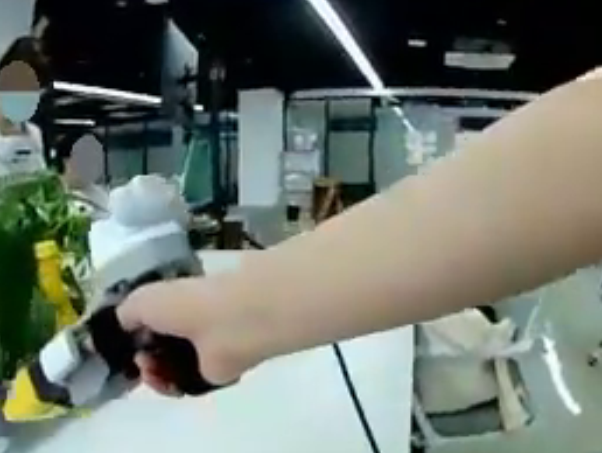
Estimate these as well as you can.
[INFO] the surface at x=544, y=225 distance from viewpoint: 0.181 meters.
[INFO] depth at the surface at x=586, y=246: 0.180 meters.
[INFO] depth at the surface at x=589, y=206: 0.171 meters.
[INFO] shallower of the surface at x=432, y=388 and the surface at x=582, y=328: The surface at x=432, y=388.
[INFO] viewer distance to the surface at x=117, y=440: 0.496 meters.
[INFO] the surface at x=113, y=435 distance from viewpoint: 0.508 meters.
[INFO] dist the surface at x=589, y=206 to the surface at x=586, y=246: 0.019 meters.
